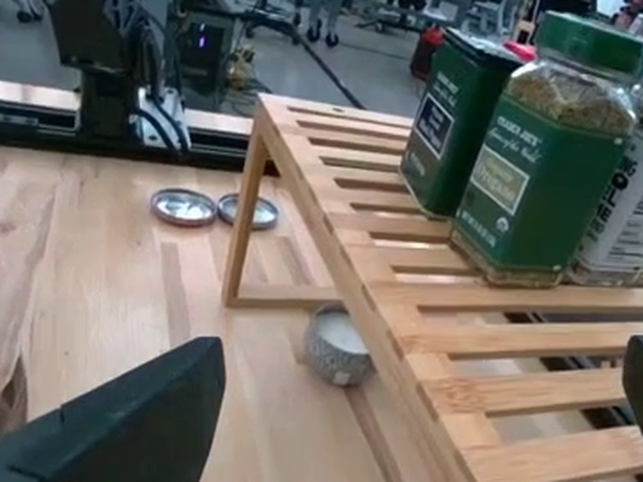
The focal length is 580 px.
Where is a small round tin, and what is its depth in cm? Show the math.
Position in the image: (185, 208)
Edges: (151, 207), (216, 207)
Apparent span = 216 - 151 = 65 px
Real span: about 6.1 cm
Distance = focal length * real span / apparent span = 580 * 6.1 / 65 = 54.4 cm
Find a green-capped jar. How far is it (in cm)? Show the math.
Position in the image: (562, 123)
Edges: (496, 284), (603, 25)
Apparent span = sqrt((603 - 496)^2 + (284 - 25)^2) = 280 px
Real span: about 10.6 cm
Distance = focal length * real span / apparent span = 580 * 10.6 / 280 = 22.0 cm
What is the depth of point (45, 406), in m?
0.333
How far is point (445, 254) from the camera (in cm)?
26.3
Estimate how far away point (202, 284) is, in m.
0.474
